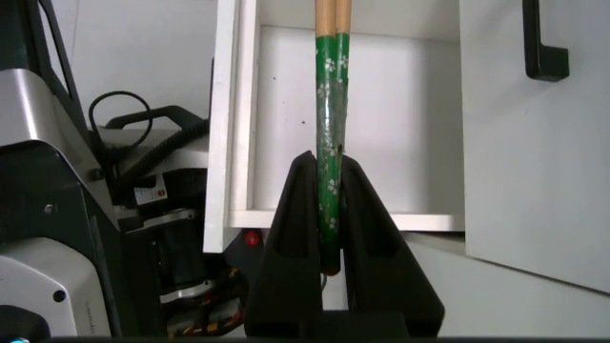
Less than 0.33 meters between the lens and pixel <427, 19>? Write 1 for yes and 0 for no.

0

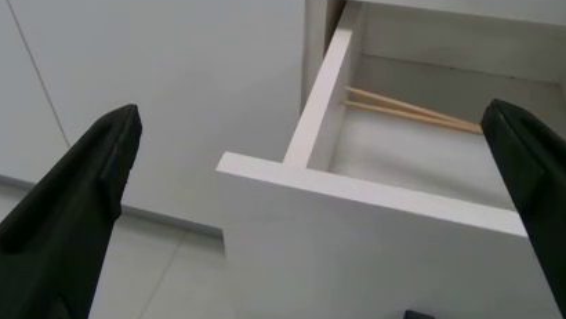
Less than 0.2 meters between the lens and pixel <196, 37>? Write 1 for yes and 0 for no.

0

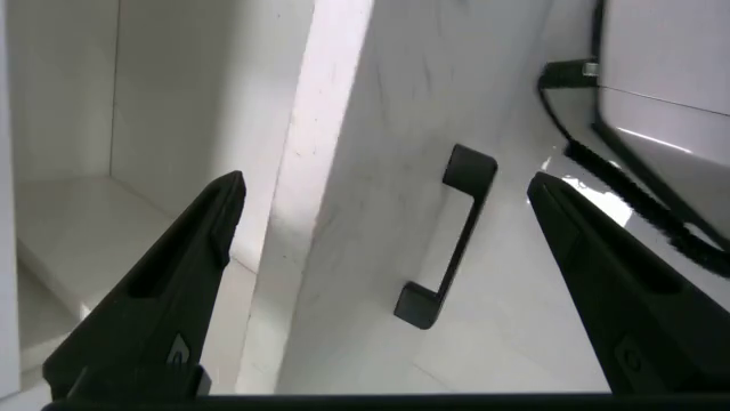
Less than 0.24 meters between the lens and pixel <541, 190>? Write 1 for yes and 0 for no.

1

